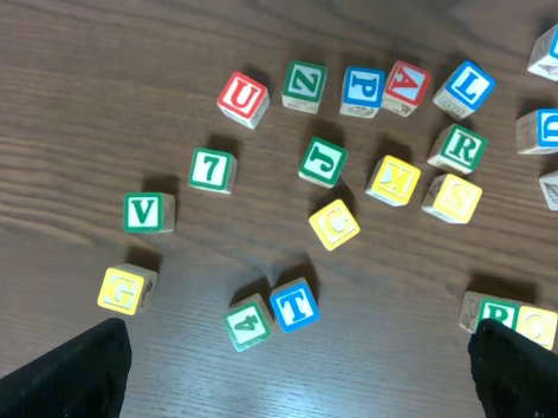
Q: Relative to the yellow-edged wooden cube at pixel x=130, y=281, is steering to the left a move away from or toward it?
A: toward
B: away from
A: A: toward
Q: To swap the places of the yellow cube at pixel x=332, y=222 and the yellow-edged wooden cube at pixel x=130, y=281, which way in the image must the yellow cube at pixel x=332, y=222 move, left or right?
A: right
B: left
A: B: left
